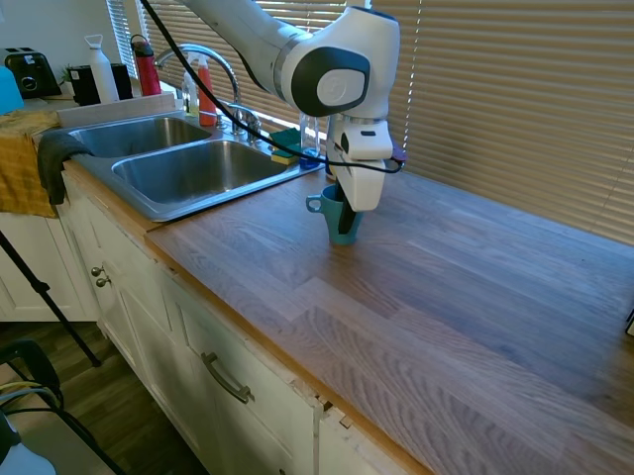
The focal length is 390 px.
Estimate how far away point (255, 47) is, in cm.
52.0
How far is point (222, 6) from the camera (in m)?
0.47
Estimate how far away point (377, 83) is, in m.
0.52
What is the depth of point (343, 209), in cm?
64.9
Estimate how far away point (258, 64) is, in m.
0.52
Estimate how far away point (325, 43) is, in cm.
45.9
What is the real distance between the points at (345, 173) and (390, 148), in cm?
9.1
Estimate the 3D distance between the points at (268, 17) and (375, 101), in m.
0.18
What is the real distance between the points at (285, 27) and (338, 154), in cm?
20.5
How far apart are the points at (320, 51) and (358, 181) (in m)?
0.17
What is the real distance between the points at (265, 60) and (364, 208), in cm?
23.8
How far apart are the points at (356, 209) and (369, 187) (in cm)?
3.9
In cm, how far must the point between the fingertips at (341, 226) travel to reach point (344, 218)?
5.3
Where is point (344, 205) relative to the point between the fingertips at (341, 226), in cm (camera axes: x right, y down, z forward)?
0.1, -3.2, -6.5
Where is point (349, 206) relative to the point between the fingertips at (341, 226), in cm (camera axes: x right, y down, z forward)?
0.9, -3.0, -7.1
